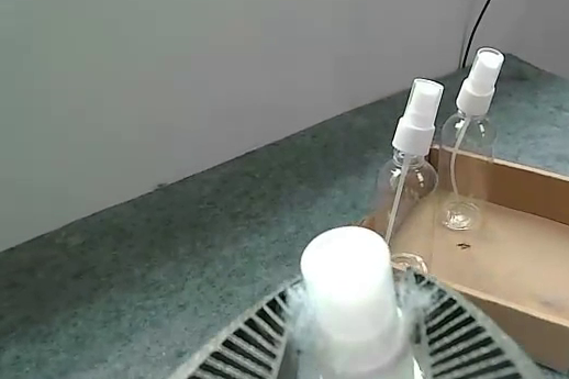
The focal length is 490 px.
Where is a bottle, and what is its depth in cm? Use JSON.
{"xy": [467, 130], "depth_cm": 36.1}
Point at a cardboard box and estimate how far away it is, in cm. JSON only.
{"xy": [531, 267], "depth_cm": 37.8}
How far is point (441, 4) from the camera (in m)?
0.585
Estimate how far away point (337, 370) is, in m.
0.119
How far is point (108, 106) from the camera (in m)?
0.410
